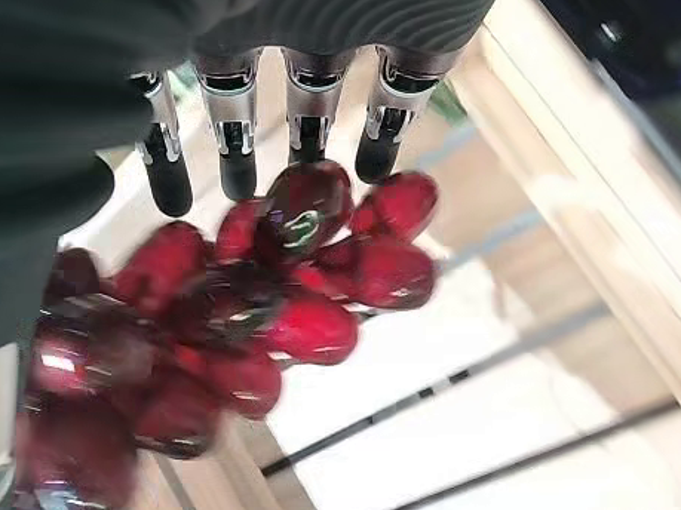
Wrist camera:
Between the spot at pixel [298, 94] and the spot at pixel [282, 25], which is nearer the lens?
The spot at pixel [282, 25] is in front.
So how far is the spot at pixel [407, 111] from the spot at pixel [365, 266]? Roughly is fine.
Just about 4 centimetres.
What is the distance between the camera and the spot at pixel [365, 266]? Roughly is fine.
I'd estimate 13 centimetres.
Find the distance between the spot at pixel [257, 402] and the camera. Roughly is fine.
The spot at pixel [257, 402] sits about 12 centimetres away.
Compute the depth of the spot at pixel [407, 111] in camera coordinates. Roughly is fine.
Around 13 centimetres.
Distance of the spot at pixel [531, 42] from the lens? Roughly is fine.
I'd estimate 22 centimetres.
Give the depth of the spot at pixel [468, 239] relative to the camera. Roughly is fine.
It's 35 centimetres away.
